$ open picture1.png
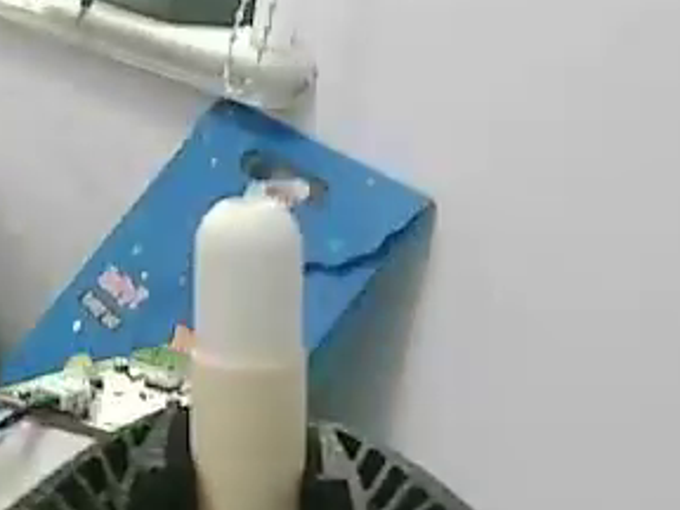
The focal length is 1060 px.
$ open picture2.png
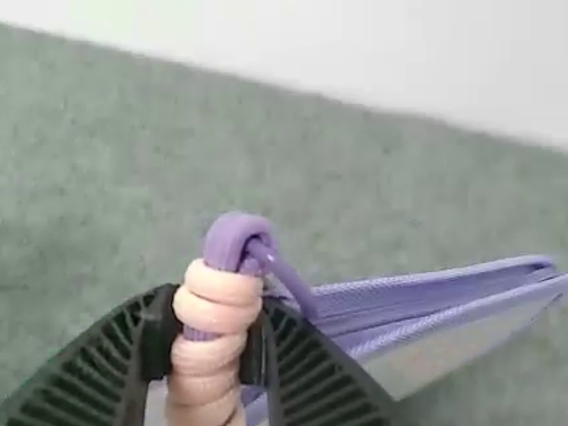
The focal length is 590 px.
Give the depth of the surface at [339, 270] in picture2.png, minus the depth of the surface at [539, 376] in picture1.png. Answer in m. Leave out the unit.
-0.158

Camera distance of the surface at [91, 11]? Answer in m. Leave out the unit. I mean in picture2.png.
0.491

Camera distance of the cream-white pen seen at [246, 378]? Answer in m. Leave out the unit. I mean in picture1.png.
0.121

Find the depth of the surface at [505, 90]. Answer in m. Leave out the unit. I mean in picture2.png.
0.484

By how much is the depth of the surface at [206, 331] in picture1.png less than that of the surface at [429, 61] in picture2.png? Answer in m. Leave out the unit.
0.355

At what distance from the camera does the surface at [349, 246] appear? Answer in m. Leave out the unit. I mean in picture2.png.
0.400

